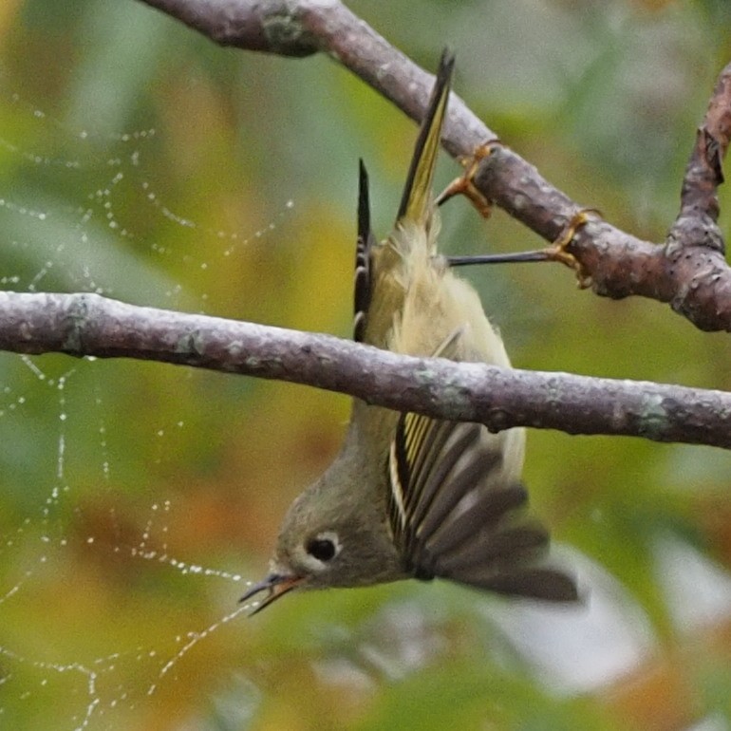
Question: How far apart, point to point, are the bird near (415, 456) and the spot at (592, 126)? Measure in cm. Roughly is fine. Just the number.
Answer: 7

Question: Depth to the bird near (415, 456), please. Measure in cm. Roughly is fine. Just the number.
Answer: 39

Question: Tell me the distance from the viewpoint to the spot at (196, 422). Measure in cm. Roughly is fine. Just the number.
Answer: 41

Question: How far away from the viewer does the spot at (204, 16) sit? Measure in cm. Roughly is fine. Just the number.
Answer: 37

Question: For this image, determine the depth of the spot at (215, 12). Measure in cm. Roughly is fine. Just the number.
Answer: 37

